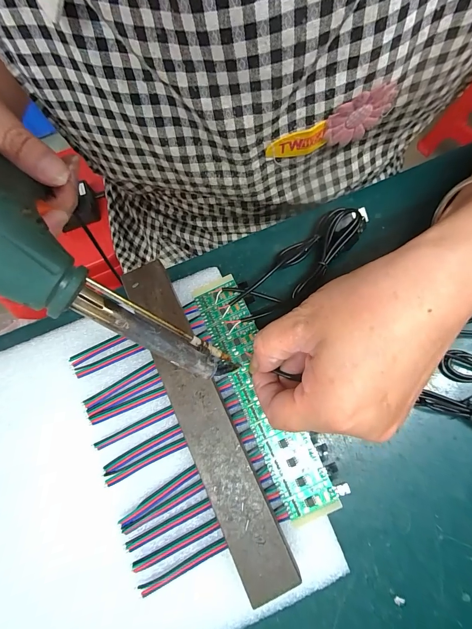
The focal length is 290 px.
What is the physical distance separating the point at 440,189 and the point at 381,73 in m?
0.127

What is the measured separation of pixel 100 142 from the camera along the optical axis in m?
0.183

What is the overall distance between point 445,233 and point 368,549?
193mm

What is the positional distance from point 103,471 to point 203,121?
8.50 inches

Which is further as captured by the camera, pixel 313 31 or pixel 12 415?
pixel 12 415

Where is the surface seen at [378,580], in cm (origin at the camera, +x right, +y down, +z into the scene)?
(8.8, 16.4, 18.1)

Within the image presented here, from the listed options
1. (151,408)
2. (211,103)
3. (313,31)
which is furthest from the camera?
(151,408)

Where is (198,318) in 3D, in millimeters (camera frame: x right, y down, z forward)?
(-27, 3, 213)

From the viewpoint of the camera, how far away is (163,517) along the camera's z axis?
0.182 m

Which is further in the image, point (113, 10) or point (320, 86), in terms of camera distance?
point (320, 86)

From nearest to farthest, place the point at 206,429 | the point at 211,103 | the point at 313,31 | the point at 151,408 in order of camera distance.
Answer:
the point at 313,31, the point at 211,103, the point at 206,429, the point at 151,408

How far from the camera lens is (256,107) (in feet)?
0.480

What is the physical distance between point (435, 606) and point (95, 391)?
0.827 ft

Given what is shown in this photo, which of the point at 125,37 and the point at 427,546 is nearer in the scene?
the point at 125,37

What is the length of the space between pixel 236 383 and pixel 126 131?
0.171 metres

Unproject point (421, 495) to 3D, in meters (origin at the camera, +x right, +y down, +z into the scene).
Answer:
(0.121, 0.118, 0.191)

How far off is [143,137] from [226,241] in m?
0.126

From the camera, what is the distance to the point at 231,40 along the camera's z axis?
120 millimetres

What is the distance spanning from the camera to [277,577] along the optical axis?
0.520 ft

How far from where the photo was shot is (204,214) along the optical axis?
0.265 m

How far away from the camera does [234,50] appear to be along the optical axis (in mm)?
123

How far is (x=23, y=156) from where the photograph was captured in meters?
0.156

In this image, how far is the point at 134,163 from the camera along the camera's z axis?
19.2cm
